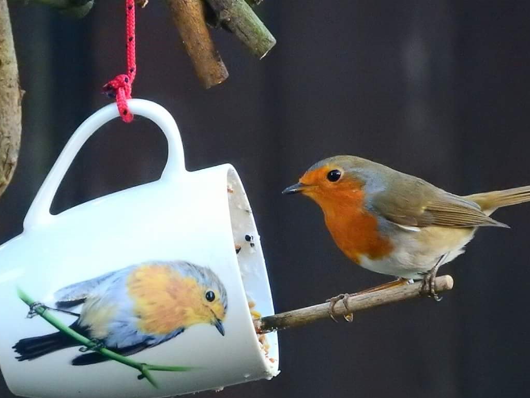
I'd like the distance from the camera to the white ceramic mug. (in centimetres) ~47.7 cm
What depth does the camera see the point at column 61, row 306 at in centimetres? ~48.0 cm
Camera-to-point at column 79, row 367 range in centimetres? ~48.7 cm
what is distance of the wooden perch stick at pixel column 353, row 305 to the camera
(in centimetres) ~50.0 cm
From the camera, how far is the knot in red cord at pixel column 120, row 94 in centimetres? ~50.8 cm
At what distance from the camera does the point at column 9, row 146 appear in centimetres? ~54.4 cm
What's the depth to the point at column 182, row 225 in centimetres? ~48.2 cm
